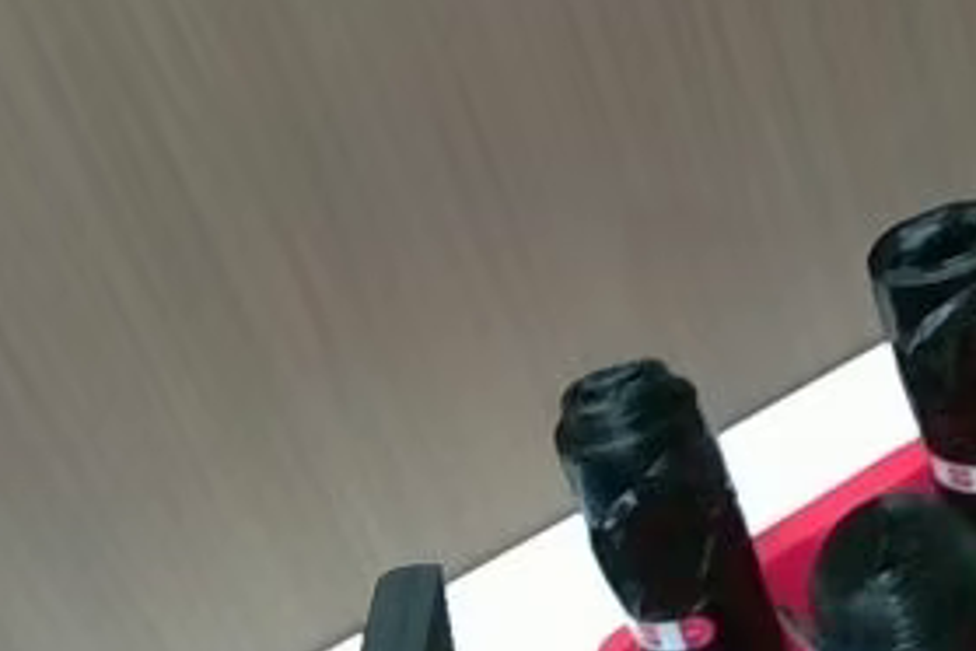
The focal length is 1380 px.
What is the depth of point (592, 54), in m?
0.58
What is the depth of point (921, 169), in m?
0.67
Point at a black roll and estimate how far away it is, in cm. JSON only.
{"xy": [641, 456], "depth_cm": 36.4}
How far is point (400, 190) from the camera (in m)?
0.56
